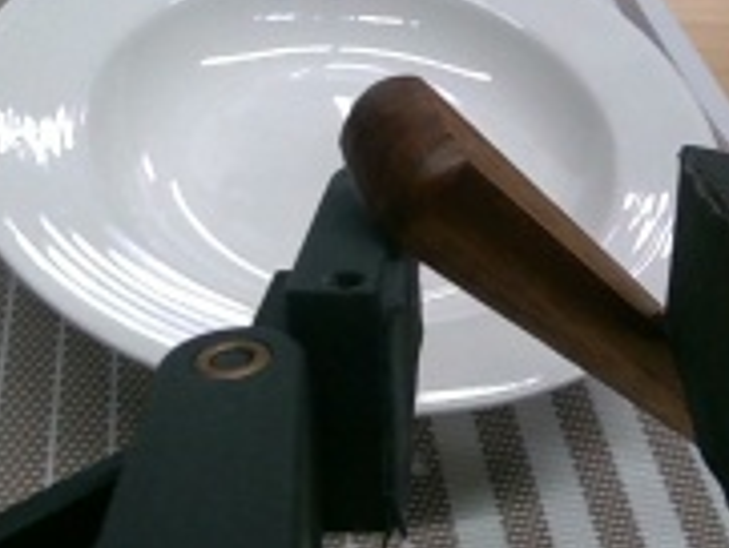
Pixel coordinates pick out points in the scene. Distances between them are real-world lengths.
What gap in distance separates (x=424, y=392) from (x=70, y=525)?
119mm

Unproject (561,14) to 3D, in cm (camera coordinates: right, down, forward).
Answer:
(7.0, -9.2, 29.7)

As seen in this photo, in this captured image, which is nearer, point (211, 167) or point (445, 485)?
point (445, 485)

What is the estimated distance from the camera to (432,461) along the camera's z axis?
0.712 feet

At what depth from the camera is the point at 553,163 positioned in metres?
0.27

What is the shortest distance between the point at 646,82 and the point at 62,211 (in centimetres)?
17.9

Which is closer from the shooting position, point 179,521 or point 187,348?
point 179,521

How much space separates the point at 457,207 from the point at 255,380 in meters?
0.03

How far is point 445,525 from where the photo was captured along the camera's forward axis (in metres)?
0.21

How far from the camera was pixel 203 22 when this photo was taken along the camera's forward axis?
0.944 ft

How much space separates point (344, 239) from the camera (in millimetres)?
91

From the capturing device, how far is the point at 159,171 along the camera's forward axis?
0.26 metres

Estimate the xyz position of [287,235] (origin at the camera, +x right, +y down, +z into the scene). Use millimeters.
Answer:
(-20, -11, 250)

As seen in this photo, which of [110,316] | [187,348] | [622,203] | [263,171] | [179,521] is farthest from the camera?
[263,171]

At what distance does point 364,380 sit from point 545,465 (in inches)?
5.86

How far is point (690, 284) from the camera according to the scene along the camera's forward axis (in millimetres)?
98

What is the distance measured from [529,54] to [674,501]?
156 millimetres

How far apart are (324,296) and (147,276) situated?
0.14 metres

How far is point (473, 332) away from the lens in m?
0.21

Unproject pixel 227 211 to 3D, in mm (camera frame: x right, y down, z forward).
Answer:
(-37, -18, 252)

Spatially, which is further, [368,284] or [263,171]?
[263,171]

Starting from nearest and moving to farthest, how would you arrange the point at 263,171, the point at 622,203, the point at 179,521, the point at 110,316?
the point at 179,521, the point at 110,316, the point at 622,203, the point at 263,171

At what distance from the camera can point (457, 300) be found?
235 mm
